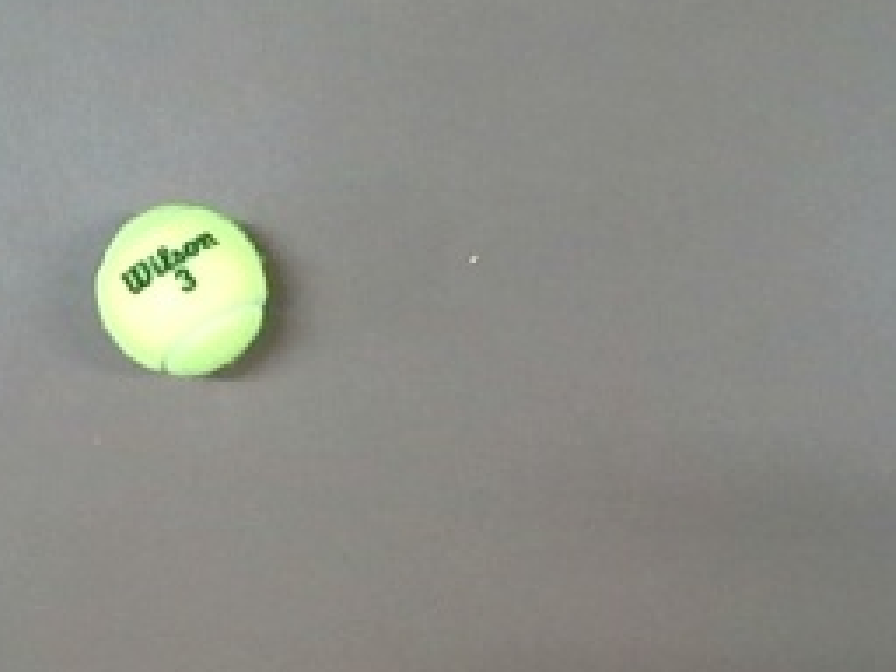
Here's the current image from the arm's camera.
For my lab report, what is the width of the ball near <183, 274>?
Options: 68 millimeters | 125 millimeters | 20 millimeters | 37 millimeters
68 millimeters

